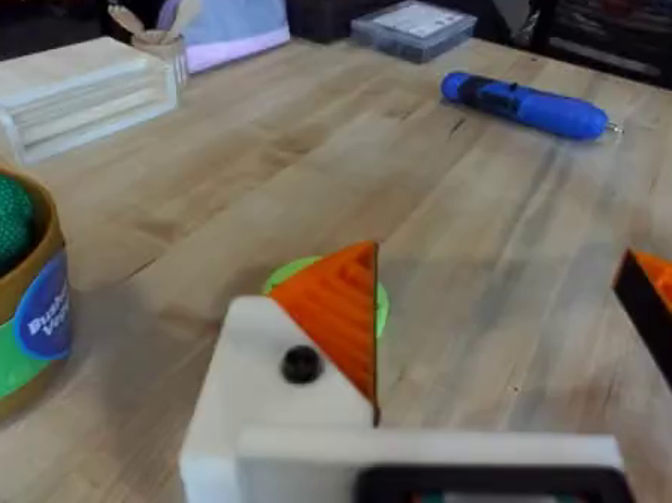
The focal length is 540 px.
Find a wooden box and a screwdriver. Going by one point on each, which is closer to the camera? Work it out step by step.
Wooden box: pixel (39, 102), depth: about 50.5 cm
Screwdriver: pixel (563, 115), depth: about 64.3 cm
Compare the depths: 50.5 < 64.3
Closer: wooden box
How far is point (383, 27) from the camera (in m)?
0.83
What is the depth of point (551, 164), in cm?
60.6
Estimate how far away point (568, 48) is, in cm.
183.7
